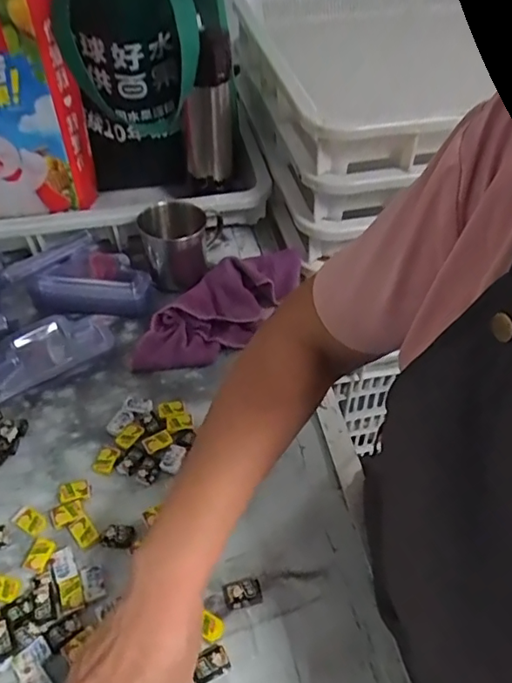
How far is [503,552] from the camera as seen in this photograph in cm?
24.4

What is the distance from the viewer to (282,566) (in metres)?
0.44

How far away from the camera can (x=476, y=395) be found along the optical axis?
272 mm

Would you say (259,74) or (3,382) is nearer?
(3,382)

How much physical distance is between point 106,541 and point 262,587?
0.14m

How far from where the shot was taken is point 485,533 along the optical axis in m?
0.26

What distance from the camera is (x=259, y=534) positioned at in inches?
18.18

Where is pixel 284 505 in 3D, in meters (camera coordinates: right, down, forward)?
(0.025, 0.147, 0.482)

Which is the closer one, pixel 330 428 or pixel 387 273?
pixel 387 273

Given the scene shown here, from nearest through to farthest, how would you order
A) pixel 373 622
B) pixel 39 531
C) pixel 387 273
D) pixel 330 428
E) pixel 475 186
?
pixel 475 186 < pixel 387 273 < pixel 373 622 < pixel 39 531 < pixel 330 428

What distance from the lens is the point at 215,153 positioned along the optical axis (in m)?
0.67

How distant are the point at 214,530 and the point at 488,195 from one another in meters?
0.26

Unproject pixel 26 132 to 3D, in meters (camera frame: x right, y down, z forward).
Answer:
(-0.267, -0.243, 0.627)

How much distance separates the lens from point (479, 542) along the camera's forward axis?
0.26 m

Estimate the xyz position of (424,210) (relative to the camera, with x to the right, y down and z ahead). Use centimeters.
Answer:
(9.6, -7.5, 30.7)

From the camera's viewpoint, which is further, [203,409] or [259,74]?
[259,74]

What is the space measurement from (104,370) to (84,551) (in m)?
0.20

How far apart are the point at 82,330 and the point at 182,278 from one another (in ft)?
0.45

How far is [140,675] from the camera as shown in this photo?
1.031 feet

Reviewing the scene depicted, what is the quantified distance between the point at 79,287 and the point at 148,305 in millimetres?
84

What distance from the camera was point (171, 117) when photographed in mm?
672

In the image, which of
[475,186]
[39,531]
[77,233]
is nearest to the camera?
[475,186]

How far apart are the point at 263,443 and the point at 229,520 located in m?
0.06
